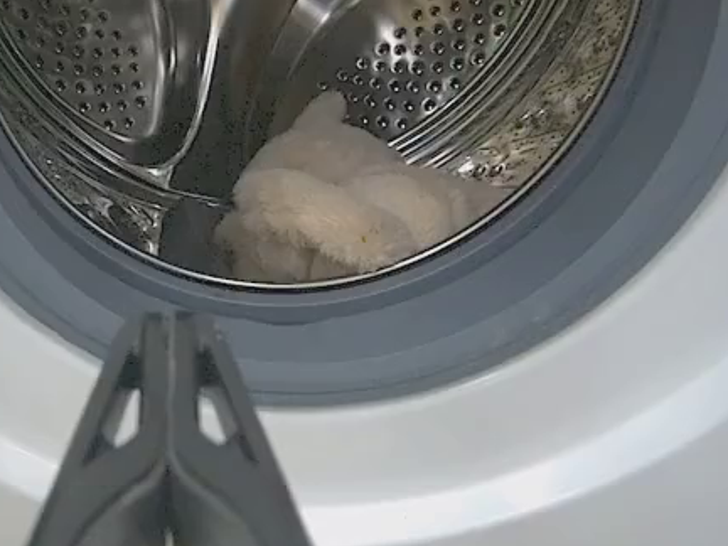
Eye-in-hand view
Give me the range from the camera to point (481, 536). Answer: About 44.1 centimeters.
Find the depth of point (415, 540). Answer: About 43.8 centimeters.
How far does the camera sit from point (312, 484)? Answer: About 43.5 centimeters.
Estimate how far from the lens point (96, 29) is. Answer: About 67.9 centimeters.
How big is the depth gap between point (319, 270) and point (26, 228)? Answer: About 14.4 centimeters.
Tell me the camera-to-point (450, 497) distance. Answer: About 44.4 centimeters.
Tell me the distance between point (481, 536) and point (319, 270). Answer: About 16.9 centimeters.
